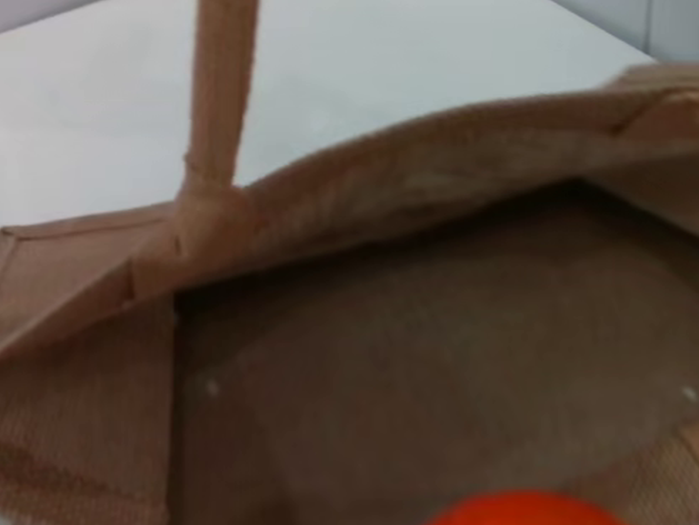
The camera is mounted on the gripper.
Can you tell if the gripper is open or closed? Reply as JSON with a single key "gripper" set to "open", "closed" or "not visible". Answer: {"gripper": "not visible"}
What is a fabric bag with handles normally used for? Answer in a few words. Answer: Carrying things
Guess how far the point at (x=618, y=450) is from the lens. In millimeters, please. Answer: 322mm.
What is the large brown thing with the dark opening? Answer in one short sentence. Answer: It is an open fabric bag with a strap handle.
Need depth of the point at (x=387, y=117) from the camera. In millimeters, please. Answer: 539mm.
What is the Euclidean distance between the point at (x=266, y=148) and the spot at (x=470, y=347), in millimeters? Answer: 220mm.
